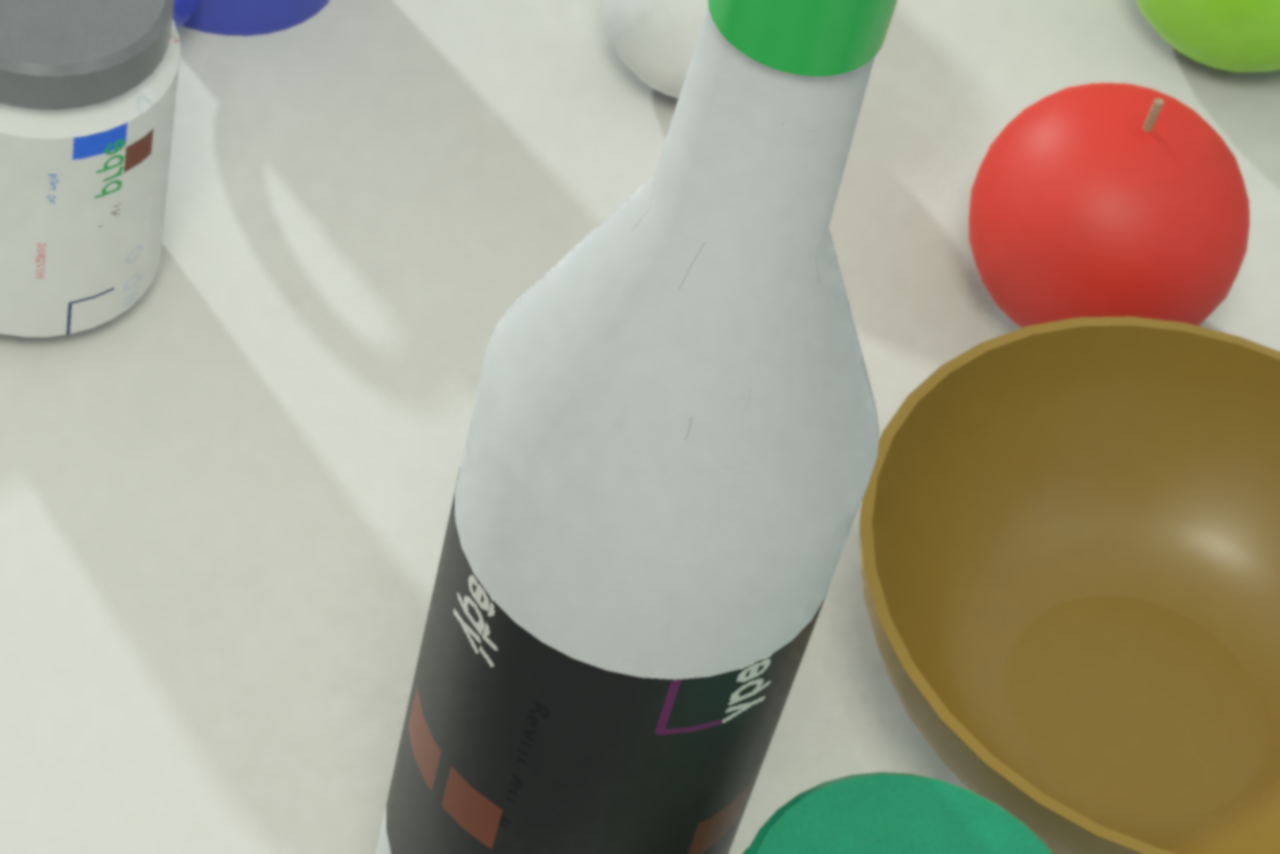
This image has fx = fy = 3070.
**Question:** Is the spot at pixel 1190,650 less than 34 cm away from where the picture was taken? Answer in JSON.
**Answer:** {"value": false}

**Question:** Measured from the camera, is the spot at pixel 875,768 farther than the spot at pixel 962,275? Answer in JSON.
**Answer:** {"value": false}

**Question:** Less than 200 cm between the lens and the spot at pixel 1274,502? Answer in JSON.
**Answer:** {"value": true}

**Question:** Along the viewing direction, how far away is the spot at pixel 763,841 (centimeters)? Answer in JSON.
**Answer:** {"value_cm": 60.3}

